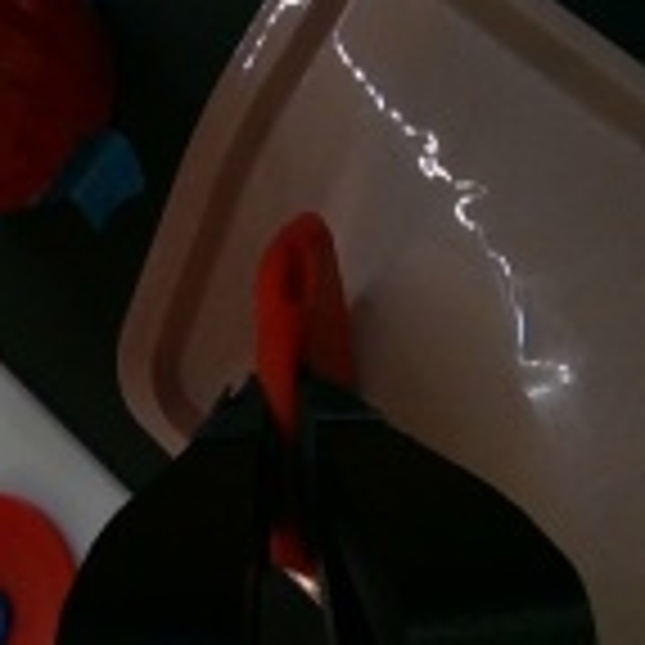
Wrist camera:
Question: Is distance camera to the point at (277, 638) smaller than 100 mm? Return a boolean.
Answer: false

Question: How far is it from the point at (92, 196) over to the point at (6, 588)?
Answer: The 3D distance between the point at (92, 196) and the point at (6, 588) comes to 103 mm.

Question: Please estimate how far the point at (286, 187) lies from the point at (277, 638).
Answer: The distance of the point at (286, 187) from the point at (277, 638) is about 108 mm.

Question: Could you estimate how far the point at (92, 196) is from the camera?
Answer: The distance between the lens and the point at (92, 196) is 230 mm.

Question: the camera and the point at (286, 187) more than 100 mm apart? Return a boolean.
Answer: true

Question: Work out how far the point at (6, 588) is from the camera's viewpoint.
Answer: The point at (6, 588) sits 227 mm from the camera.

